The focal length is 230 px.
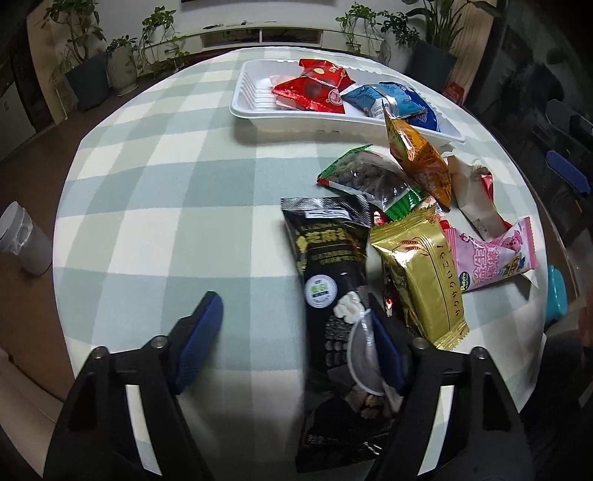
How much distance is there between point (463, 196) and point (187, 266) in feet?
0.77

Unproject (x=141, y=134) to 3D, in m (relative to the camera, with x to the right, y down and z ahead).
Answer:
(-0.174, -0.120, 0.207)

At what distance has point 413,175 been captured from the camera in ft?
0.50

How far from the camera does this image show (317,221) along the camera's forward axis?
12.3 centimetres

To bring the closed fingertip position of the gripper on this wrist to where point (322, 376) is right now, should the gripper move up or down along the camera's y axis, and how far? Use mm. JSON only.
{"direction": "down", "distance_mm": 30}

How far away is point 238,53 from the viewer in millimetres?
361

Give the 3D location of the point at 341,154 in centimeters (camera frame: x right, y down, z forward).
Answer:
(4.7, -7.6, 19.5)

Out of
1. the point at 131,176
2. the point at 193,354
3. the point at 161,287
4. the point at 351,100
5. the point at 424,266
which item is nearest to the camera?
the point at 193,354

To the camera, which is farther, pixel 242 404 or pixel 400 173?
pixel 400 173

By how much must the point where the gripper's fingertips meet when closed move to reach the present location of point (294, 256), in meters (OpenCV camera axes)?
(0.003, -0.023, 0.010)

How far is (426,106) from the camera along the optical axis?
230 millimetres

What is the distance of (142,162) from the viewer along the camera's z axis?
0.18m

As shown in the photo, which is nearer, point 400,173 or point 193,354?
point 193,354

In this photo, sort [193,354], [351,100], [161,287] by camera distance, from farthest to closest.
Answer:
[351,100] → [161,287] → [193,354]

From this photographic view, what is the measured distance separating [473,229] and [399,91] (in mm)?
177

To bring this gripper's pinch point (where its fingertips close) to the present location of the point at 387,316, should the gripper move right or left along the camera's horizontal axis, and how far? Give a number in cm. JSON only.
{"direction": "right", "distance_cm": 4.3}

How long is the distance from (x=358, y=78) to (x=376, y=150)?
198mm

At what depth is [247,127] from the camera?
0.21m

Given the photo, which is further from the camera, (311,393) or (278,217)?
(278,217)

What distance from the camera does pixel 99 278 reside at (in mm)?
120

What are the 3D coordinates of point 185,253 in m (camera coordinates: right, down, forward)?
(-0.067, 0.010, 0.137)

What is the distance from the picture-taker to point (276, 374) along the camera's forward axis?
0.10 metres

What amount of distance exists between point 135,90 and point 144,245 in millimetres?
2249

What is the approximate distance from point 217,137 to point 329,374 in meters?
0.21

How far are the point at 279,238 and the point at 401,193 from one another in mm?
86

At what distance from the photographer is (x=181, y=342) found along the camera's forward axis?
0.07 m

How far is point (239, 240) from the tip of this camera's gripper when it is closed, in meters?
0.05
